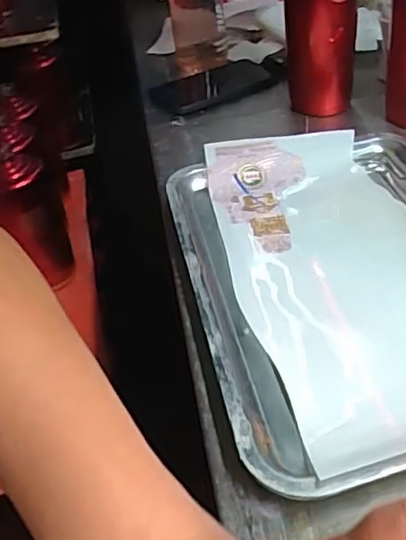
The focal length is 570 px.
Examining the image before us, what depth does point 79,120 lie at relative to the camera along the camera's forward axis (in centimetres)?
104.5

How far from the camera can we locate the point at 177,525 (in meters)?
0.226

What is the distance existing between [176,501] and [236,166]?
37.6 cm

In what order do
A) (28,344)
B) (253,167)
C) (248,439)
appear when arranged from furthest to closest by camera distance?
(253,167) > (248,439) > (28,344)

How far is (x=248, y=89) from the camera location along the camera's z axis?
0.748 meters

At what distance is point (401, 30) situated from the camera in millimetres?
591

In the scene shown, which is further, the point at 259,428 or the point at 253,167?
the point at 253,167

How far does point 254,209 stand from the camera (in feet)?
1.731

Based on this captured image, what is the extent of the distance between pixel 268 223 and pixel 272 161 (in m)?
0.086

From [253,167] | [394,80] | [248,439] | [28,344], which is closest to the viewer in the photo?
[28,344]

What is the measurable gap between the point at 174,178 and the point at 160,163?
0.076 meters

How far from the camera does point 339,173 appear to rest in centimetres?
54.9

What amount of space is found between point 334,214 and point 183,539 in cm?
34.4

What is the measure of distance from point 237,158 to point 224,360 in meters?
0.251

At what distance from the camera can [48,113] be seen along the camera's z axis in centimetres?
101.7

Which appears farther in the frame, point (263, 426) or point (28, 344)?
point (263, 426)

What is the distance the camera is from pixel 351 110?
67.5 centimetres

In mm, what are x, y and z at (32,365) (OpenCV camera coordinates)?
(-71, 39, 262)

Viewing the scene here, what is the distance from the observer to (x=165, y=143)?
0.646 m

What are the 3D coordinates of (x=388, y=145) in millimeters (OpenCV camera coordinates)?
(194, -131, 568)

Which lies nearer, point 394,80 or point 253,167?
point 253,167

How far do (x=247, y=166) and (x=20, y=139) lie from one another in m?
0.348

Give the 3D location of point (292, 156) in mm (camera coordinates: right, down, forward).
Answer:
(91, -116, 565)
